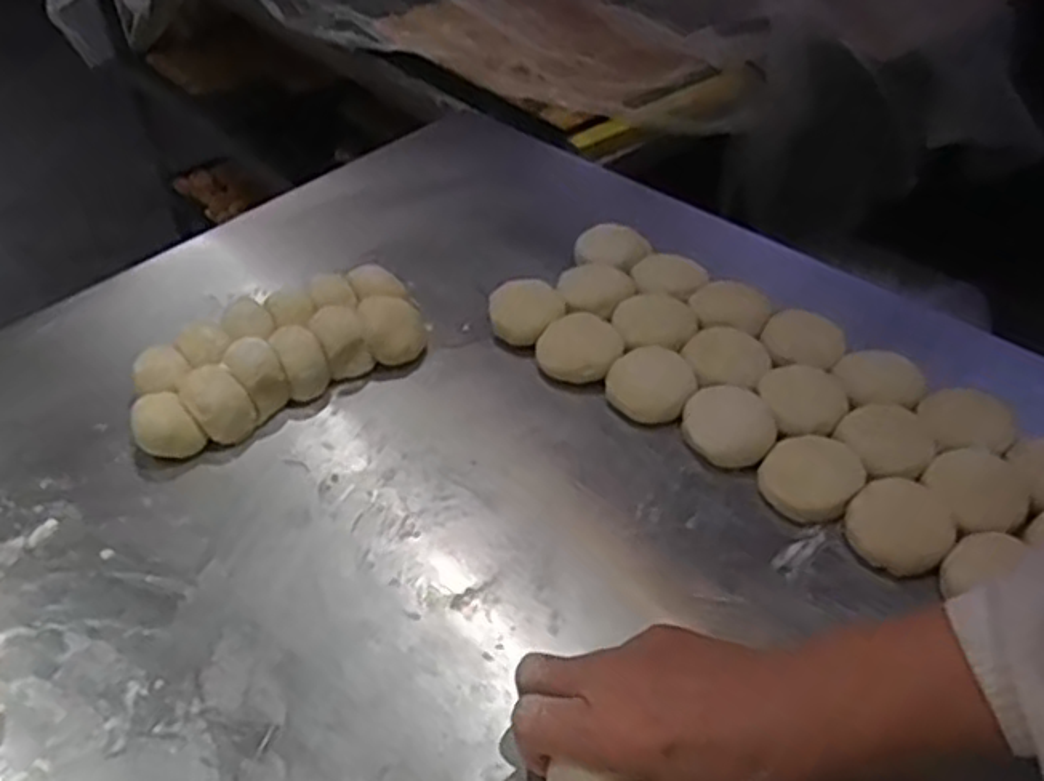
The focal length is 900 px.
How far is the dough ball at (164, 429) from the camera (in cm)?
58.6
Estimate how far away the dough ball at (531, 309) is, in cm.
66.8
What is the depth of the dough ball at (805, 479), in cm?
55.1
